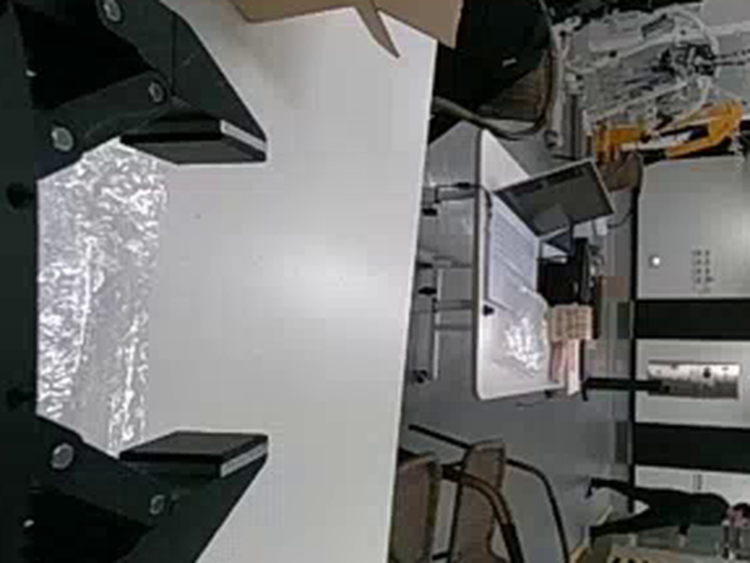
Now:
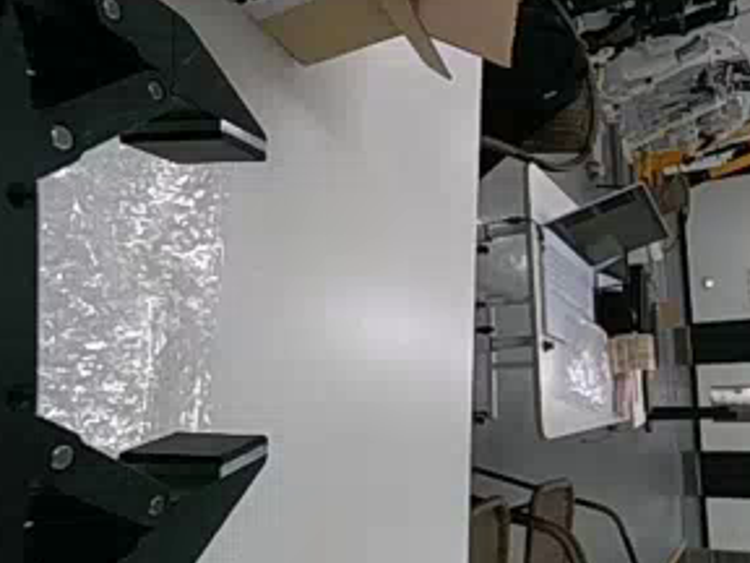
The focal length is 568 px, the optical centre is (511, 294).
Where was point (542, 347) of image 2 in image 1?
[483, 312]
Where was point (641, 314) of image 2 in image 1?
[583, 285]
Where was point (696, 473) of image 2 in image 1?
[628, 441]
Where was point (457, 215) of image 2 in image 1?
[402, 177]
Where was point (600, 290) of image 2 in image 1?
[544, 260]
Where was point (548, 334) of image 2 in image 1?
[489, 300]
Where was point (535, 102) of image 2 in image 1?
[494, 69]
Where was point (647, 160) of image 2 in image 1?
[605, 134]
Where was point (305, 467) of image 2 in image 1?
[237, 408]
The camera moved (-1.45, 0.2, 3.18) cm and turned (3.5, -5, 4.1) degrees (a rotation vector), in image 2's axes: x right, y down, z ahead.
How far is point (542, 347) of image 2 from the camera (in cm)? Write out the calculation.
Match in image 1: (483, 312)
Lens distortion: small
With the camera's turn undone = (483, 312) rotated by (-3.5, 5, -4.1) degrees = (535, 347)
Shift in x = 535 - 542 = -7 px, too small to triangulate
Depth ≈ 117.3 cm
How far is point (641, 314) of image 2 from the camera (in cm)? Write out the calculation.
Match in image 1: (583, 285)
Lens distortion: small
With the camera's turn undone = (583, 285) rotated by (-3.5, 5, -4.1) degrees = (634, 313)
Shift in x = 634 - 641 = -7 px, too small to triangulate
Depth ≈ 164.2 cm
